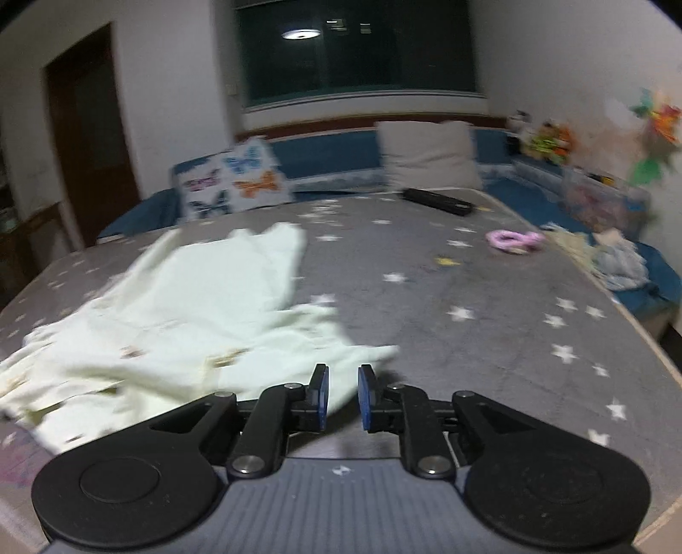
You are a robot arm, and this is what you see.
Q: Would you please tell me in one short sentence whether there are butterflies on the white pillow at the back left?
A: Yes, the white pillow has colourful butterflies on it.
Q: Range to the black remote at 439,201 (metres)?
A: 0.54 m
Q: Can you tell me whether the point at 233,88 or the point at 254,204 is closer to the camera?
A: The point at 254,204
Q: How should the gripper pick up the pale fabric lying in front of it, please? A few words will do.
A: Pinch a raised fold gently
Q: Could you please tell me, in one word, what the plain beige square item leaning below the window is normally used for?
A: Cushioning
Q: What's the depth to the point at 98,218 (metres)?
A: 2.03 m
